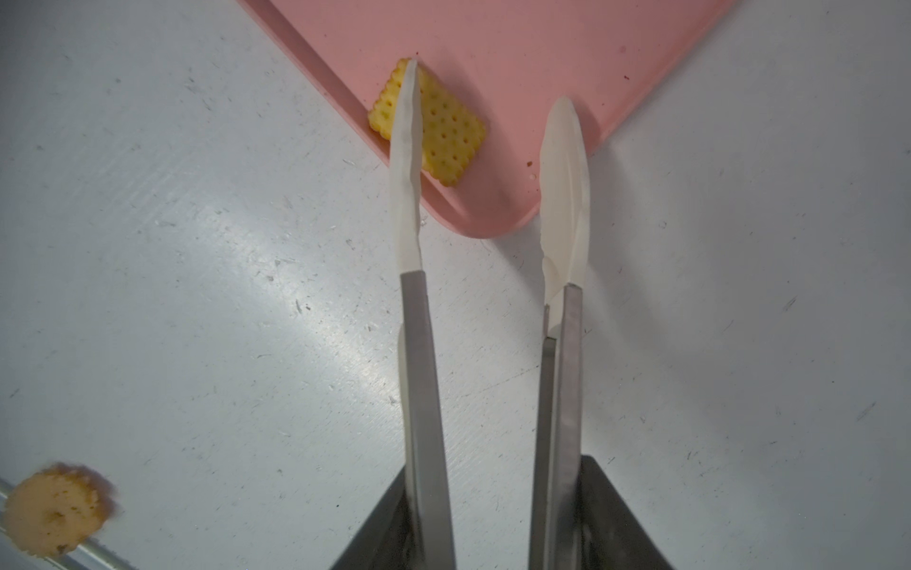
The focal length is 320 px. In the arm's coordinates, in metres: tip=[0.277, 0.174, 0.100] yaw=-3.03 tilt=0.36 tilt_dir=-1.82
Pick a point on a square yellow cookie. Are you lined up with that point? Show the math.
Square yellow cookie: at (451, 133)
Where the gripper would land: (461, 372)
Gap right in the image ~ -0.006 m
Gap up in the image ~ 0.113 m
Image right, in the arm's axes = (cos(yaw), sin(yaw)) = (cos(-3.03), sin(-3.03)) = (-0.994, -0.111)
Image up, in the arm's axes = (-sin(yaw), cos(yaw)) = (0.111, -0.994)
Move = gap right * image right + gap up * image up = -0.006 * (-0.994, -0.111) + 0.113 * (0.111, -0.994) = (0.019, -0.112) m
Target = tip + move = (0.277, 0.174) + (0.019, -0.112) = (0.296, 0.062) m
Distance to move = sqrt(0.019**2 + (-0.112)**2) = 0.114 m
Lined up (within 0.02 m)? 0.114 >= 0.02, so no
